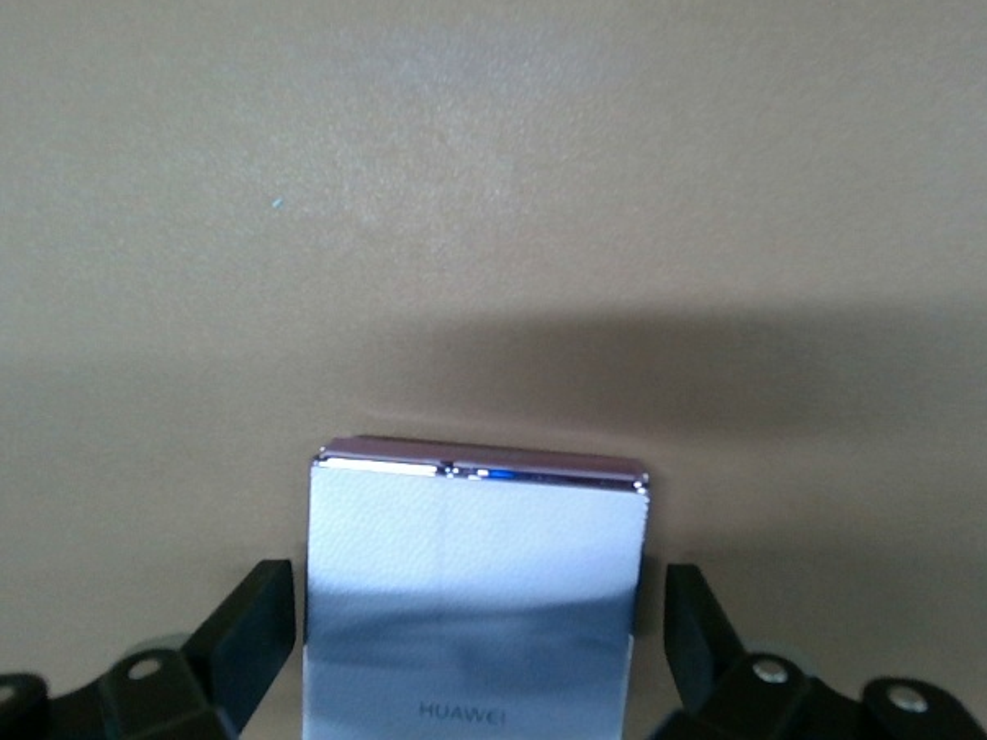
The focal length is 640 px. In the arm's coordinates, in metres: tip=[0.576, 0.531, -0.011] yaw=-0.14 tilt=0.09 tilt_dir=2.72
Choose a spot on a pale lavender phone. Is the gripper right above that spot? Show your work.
Pale lavender phone: at (475, 585)
Going straight down, the gripper lands at: (486, 580)
Gap right in the picture ≈ 0.001 m
Gap up in the picture ≈ 0.011 m
Picture right, in the arm's axes = (cos(yaw), sin(yaw)) = (cos(-0.14), sin(-0.14)) = (0.990, -0.140)
Picture up, in the arm's axes = (-sin(yaw), cos(yaw)) = (0.140, 0.990)
Move = gap right × picture right + gap up × picture up = 0.001 × (0.990, -0.140) + 0.011 × (0.140, 0.990) = (0.003, 0.011) m
Target = tip + move = (0.576, 0.531) + (0.003, 0.011) = (0.579, 0.542) m
Length of the move = √(0.003² + 0.011²) = 0.011 m
Lined up (within 0.02 m)? 0.011 < 0.02, so yes
